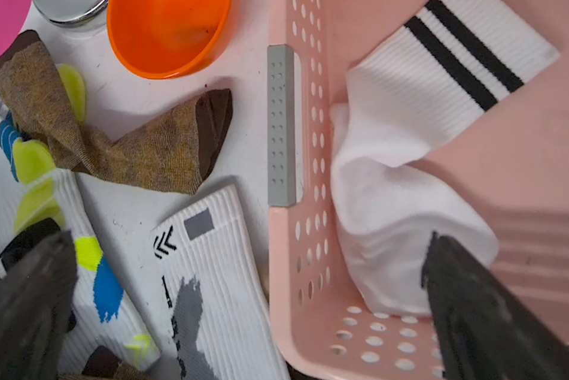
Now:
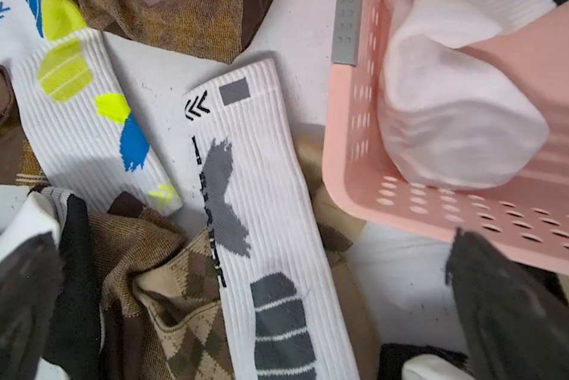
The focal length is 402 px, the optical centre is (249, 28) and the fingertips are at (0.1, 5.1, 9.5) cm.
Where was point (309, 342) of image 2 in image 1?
out of view
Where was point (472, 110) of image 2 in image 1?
[424, 225]
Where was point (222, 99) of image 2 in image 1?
[187, 234]
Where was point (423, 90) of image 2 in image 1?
[373, 211]
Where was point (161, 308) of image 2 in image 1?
out of view
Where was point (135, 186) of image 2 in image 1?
[111, 337]
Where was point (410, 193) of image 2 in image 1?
[369, 330]
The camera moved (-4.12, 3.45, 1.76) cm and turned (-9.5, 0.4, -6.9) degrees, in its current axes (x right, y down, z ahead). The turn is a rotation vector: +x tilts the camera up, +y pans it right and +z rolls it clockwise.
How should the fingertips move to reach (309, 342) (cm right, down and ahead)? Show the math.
In image 1: out of view, so can't triangulate
Depth ≈ 22.0 cm
Right of the camera ≈ 3.3 cm
Down from the camera ≈ 16.0 cm
From the fingertips = (right, down, depth) - fingertips = (3.3, 16.0, 22.0) - (0.1, 5.1, 9.5) = (3.2, 10.9, 12.5) cm
Between the fingers? no
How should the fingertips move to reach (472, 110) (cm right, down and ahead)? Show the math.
In image 1: (424, 225)
Lens distortion: small
With the camera's turn undone = (424, 225) rotated by (9.5, -0.4, 6.9) degrees = (390, 165)
Parallax in x = 390 - 472 = -82 px
Pixels from centre = 390 - 249 = 141 px
Depth = (focal length × move right - pixels from centre × move ahead) / parallax = (402 × (-4.12) - 141 × 1.76) / (-82) = (-1656.24 - 248.16) / (-82) = -1904.4 / (-82) = 23.2 cm
Right of the camera ≈ 12.9 cm
Down from the camera ≈ 4.4 cm
From the fingertips = (right, down, depth) - fingertips = (12.9, 4.4, 23.2) - (0.1, 5.1, 9.5) = (12.8, -0.7, 13.7) cm
Between the fingers? no
